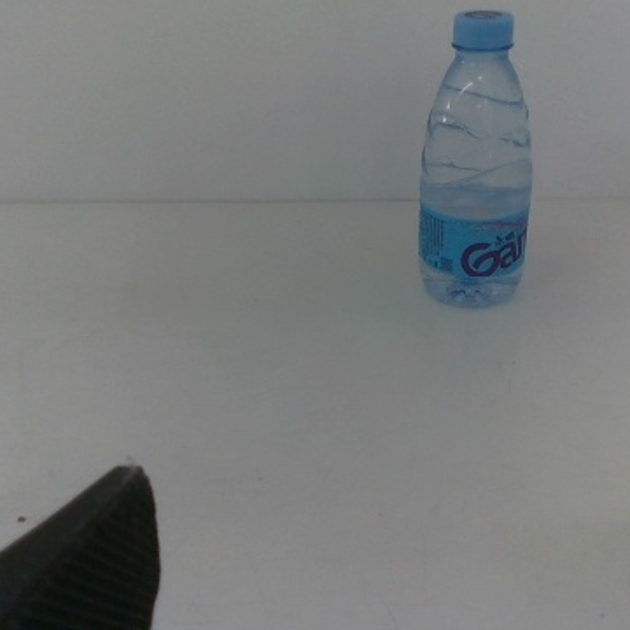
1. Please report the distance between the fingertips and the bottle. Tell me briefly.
The bottle sits 13.6 inches from the gripper's fingertips.
